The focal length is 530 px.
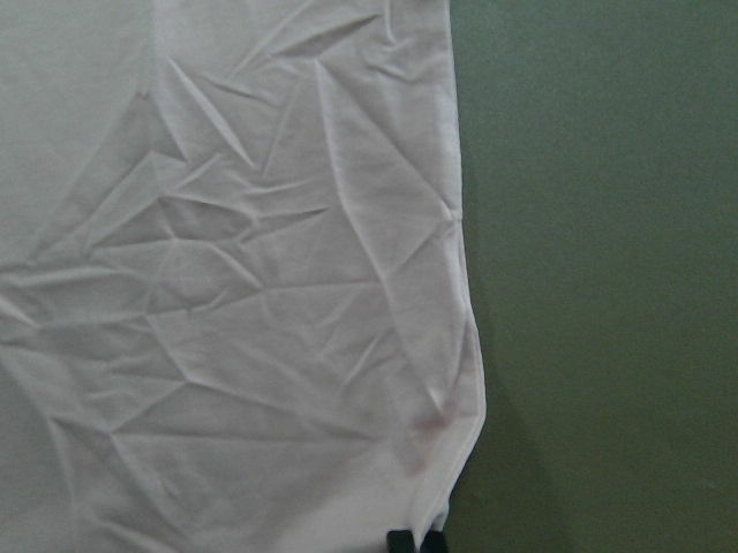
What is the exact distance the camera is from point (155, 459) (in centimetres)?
18.4

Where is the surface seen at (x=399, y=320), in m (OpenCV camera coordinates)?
(0.010, 0.016, 0.184)

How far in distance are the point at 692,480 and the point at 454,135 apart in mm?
139

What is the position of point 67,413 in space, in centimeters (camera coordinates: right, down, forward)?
(-10.6, 4.9, 18.7)

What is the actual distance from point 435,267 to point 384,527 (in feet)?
0.283

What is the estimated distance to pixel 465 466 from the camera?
176 mm

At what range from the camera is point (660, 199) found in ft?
0.600

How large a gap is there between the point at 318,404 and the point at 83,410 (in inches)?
3.28

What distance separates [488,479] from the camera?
175mm

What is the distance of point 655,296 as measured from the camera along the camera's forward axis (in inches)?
7.05

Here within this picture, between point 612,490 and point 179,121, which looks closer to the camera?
point 612,490

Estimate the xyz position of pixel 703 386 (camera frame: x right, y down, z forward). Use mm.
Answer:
(109, 37, 175)

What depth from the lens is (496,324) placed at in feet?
0.595

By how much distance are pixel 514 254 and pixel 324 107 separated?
86 mm

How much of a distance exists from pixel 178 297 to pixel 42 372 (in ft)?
0.181

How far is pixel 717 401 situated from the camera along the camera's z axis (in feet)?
0.570

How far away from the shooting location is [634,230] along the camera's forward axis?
18.2 centimetres

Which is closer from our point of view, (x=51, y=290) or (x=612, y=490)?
(x=612, y=490)

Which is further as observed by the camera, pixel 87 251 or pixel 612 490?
pixel 87 251

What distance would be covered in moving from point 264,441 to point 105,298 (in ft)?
0.252

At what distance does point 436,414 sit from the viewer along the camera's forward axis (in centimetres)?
17.9
